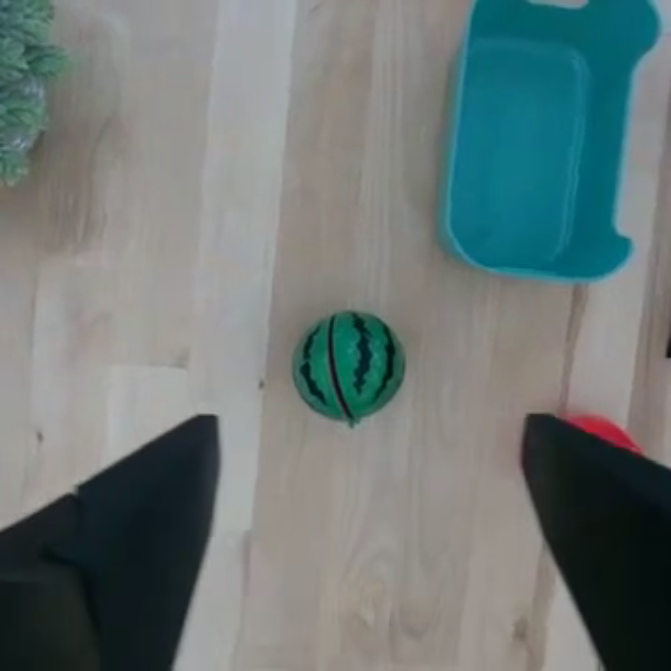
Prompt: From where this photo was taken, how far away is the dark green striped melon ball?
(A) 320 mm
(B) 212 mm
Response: A

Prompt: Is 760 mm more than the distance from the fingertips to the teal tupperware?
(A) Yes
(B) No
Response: A

